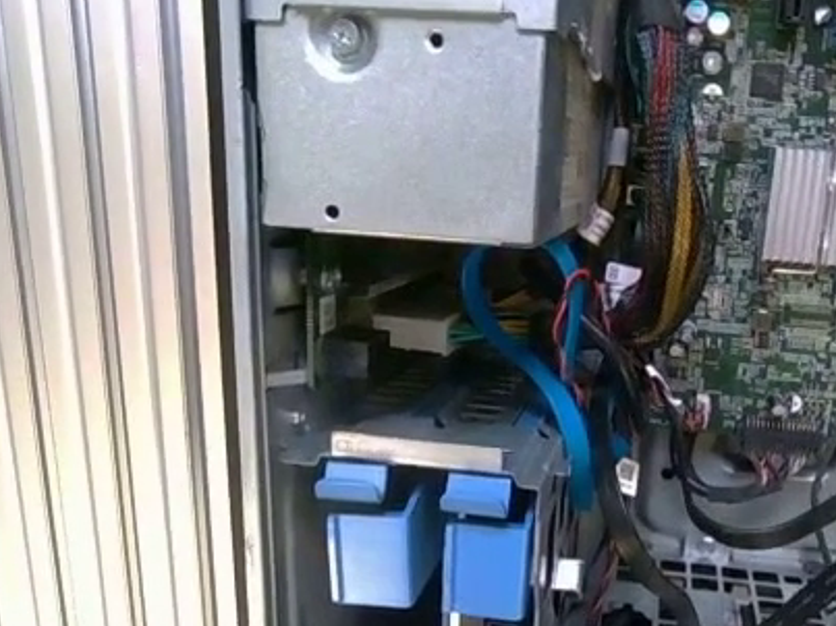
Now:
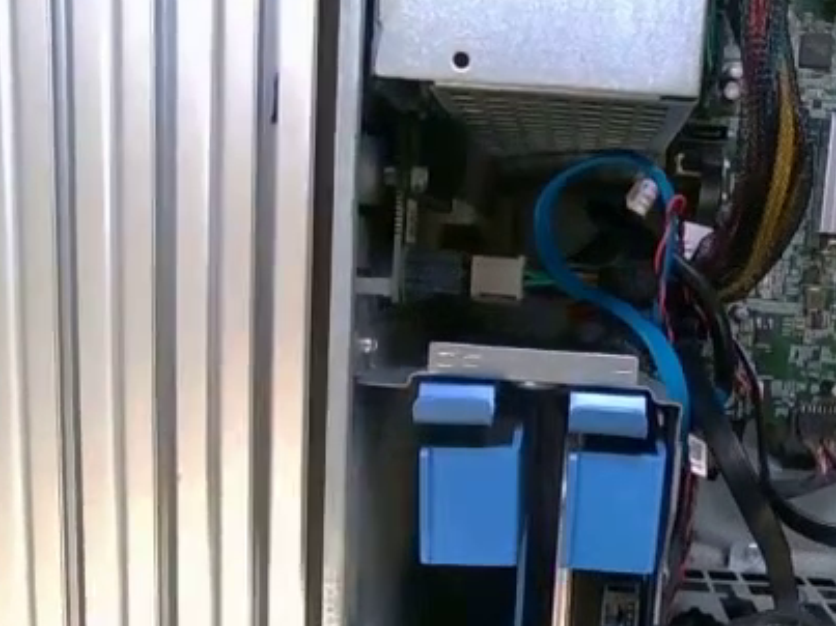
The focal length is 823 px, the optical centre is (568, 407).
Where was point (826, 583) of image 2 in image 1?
[769, 578]
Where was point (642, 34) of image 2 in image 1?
[482, 190]
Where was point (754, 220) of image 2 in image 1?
[660, 284]
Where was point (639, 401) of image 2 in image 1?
[505, 483]
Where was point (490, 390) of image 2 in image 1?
[383, 470]
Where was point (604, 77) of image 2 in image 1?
[452, 227]
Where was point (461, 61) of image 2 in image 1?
[332, 212]
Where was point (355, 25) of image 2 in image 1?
[241, 189]
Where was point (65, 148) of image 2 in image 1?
[93, 167]
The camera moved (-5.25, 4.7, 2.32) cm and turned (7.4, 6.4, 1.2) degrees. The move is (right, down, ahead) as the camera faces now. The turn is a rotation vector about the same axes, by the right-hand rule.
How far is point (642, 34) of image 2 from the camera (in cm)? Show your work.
Match in image 1: (482, 190)
Lens distortion: small
Without the rotation = (482, 190) rotated by (-7.4, -6.4, -1.2) degrees = (387, 301)
Shift in y = 301 - 34 = 267 px
Pixels from centre = 301 - 407 = -106 px
Depth = (focal length * move down - pixels from centre * move ahead) / shift = (823 * 4.7 - (-106) * 2.32) / 267 = (3868.1 - (-245.92)) / 267 = 4114.02 / 267 = 15.4 cm
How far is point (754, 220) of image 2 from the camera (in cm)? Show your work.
Match in image 1: (660, 284)
Lens distortion: small
Without the rotation = (660, 284) rotated by (-7.4, -6.4, -1.2) degrees = (566, 391)
Shift in x = 566 - 754 = -188 px
Pixels from centre = 566 - 568 = -2 px
Depth = (focal length * move right - pixels from centre * move ahead) / shift = (823 * (-5.25) - (-2) * 2.32) / (-188) = (-4320.75 - (-4.64)) / (-188) = -4316.11 / (-188) = 23.0 cm
